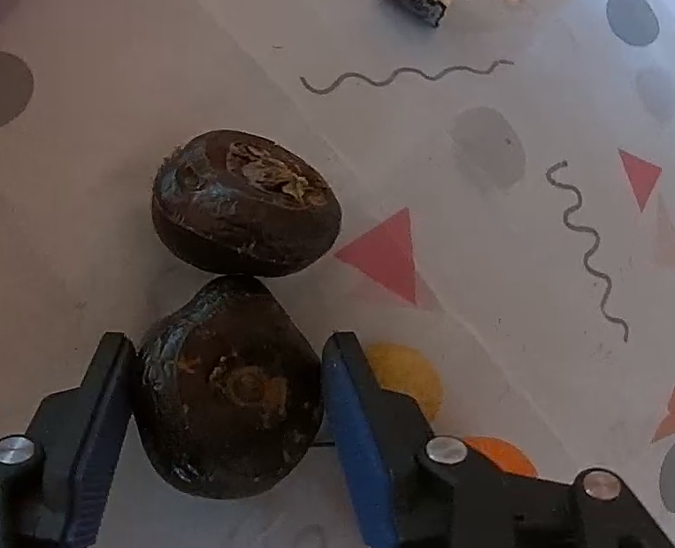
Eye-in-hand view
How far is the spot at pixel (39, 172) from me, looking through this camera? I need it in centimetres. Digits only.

13.3

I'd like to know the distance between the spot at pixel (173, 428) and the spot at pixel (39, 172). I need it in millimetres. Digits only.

83

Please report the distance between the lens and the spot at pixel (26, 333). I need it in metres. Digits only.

0.122

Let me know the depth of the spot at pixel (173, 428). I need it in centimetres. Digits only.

10.3

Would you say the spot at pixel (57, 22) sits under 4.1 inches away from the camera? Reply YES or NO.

NO.

